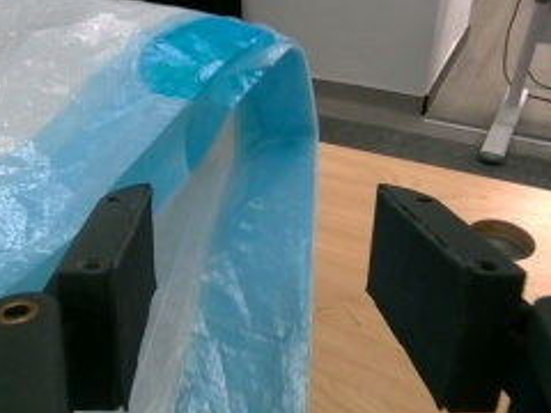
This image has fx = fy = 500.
closest between pixel x=423, y=1 and pixel x=526, y=219: pixel x=526, y=219
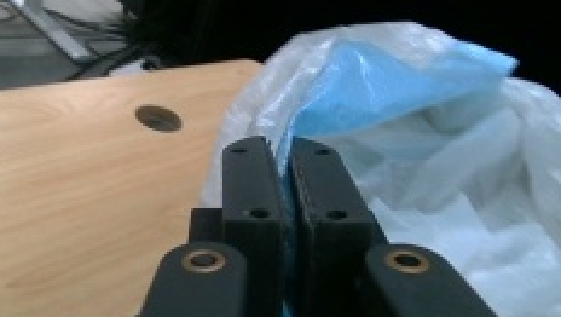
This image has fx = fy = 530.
closest between pixel x=216, y=56 and pixel x=315, y=274: pixel x=315, y=274
